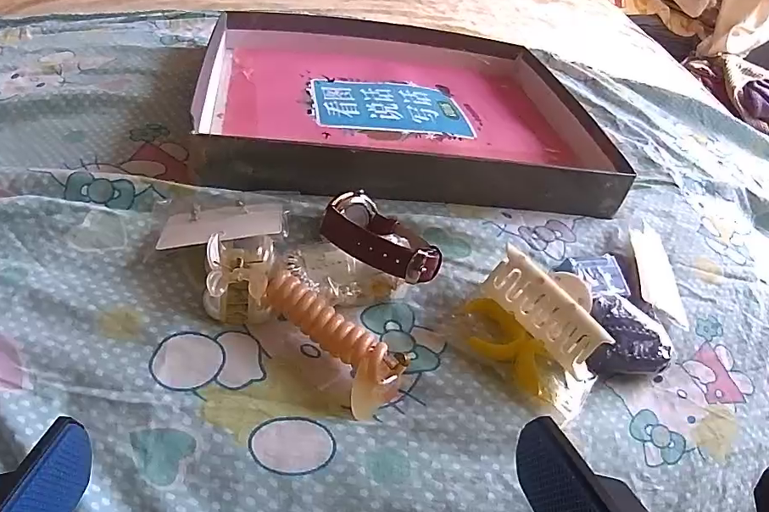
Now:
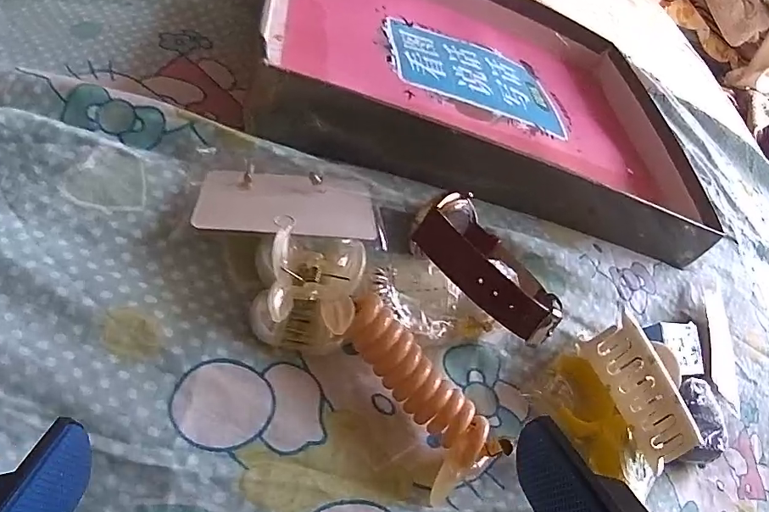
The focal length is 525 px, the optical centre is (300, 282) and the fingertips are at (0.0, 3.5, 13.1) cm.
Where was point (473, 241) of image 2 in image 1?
[368, 225]
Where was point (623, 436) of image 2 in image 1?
[538, 352]
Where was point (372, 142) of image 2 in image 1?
[291, 174]
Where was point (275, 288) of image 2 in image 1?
[210, 276]
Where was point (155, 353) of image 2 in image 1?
[138, 334]
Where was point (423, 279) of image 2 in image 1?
[328, 257]
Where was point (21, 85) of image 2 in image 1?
[32, 180]
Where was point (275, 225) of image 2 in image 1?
[210, 237]
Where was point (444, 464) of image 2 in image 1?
[356, 383]
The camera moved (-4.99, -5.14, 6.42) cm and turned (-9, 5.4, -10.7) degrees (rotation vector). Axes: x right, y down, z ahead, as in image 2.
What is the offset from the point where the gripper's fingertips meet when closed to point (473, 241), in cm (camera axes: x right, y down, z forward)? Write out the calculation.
In image 1: (368, 225)
Lens distortion: small
Corrected for the turn = (368, 225) rotated by (9, -5.4, 10.7) degrees = (337, 150)
Disparity in x = 337 − 473 = -136 px
Pixels from centre = 337 − 300 = 37 px
Depth = (focal length × move right − pixels from centre × move ahead) / disparity = (525 × (-4.99) − 37 × 6.42) / (-136) = (-2619.75 − 237.54) / (-136) = -2857.29 / (-136) = 21.0 cm
Right of the camera ≈ 7.2 cm
Down from the camera ≈ -1.7 cm
Offset = (right, down, depth) − fingertips = (7.2, -1.7, 21.0) − (0.0, 3.5, 13.1) = (7.2, -5.2, 7.9) cm
Would the fingertips close on that exact spot? no
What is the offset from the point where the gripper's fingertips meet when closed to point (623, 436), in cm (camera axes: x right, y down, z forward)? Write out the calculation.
In image 1: (538, 352)
Lens distortion: too large to triangulate
Depth by eye ≈ 18.9 cm
Right of the camera ≈ 14.0 cm
Down from the camera ≈ 6.7 cm
Offset = (right, down, depth) − fingertips = (14.0, 6.7, 18.9) − (0.0, 3.5, 13.1) = (14.0, 3.2, 5.8) cm
Would the fingertips close on that exact spot? no
